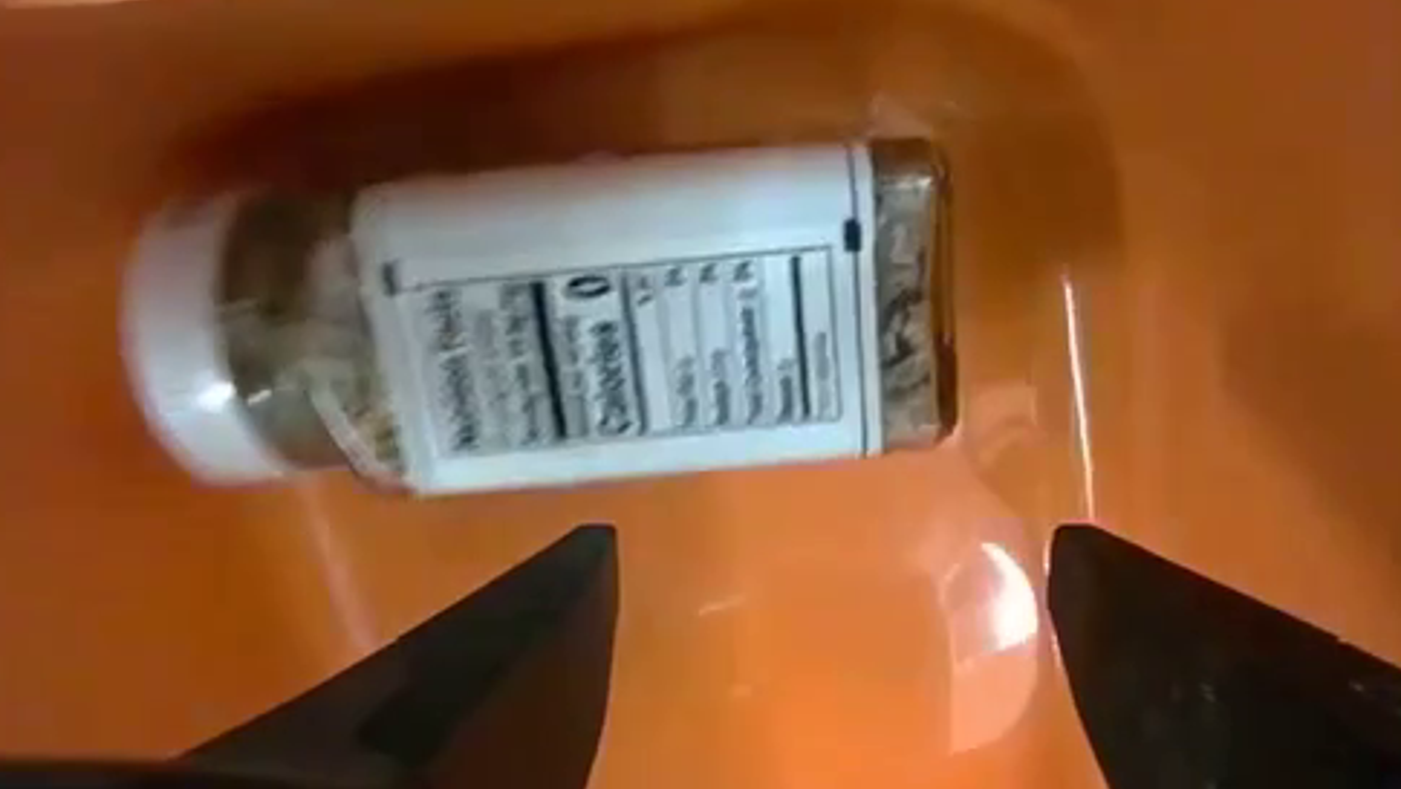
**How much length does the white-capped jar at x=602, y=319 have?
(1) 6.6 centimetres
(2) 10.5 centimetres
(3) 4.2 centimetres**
2

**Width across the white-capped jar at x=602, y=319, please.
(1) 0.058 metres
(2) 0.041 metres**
2

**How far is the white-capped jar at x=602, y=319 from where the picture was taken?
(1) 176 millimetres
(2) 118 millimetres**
2

